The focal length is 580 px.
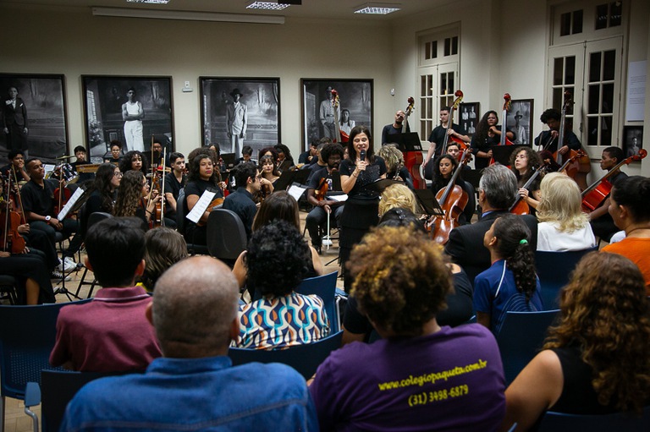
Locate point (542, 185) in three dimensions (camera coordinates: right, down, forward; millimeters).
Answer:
(1330, -186, 3537)

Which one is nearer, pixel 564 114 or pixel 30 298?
pixel 30 298

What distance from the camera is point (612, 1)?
7.56 meters

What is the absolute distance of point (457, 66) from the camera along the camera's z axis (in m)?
10.5

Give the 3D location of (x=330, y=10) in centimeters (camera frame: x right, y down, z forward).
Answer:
(11, -394, 1112)

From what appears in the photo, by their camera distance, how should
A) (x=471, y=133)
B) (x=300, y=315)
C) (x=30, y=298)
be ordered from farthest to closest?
(x=471, y=133)
(x=30, y=298)
(x=300, y=315)

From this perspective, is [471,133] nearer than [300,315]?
No

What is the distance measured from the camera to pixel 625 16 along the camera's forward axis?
7.36 m

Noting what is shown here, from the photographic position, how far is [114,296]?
197 centimetres

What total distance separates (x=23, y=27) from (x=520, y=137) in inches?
342

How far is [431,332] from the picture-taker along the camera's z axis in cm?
141

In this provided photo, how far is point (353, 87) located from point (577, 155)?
6221 mm

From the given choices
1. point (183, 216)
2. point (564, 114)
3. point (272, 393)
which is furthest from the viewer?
point (564, 114)

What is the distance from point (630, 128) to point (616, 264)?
6674 mm

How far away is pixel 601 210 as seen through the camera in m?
5.20

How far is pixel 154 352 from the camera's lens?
75.5 inches

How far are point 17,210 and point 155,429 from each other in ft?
16.6

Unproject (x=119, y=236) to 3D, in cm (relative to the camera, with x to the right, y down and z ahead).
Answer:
(-74, 7, 210)

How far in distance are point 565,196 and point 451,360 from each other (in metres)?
2.33

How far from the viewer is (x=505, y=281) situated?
7.96ft

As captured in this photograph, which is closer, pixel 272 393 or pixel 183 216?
pixel 272 393

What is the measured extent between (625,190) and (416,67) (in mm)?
9431

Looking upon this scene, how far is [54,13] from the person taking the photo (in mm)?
10258
